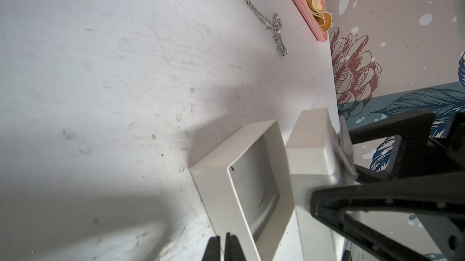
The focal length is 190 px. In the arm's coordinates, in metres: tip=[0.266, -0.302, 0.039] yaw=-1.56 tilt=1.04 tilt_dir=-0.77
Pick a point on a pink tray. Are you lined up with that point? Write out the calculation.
Pink tray: at (322, 36)
Spot straight below the gripper: (189, 233)
Error right in the image: about 0.320 m
Error up in the image: about 0.300 m
Image right, in the arm's axes = (cos(yaw), sin(yaw)) = (cos(-1.56), sin(-1.56)) = (0.011, -1.000)
Image up, in the arm's axes = (-sin(yaw), cos(yaw)) = (1.000, 0.011)
Move = error right * image right + error up * image up = 0.320 * (0.011, -1.000) + 0.300 * (1.000, 0.011) = (0.304, -0.317) m
Goal = tip + move = (0.266, -0.302) + (0.304, -0.317) = (0.570, -0.619) m
Length of the move = sqrt(0.304^2 + (-0.317)^2) = 0.439 m
Lined up (within 0.02 m)? 0.439 >= 0.02, so no
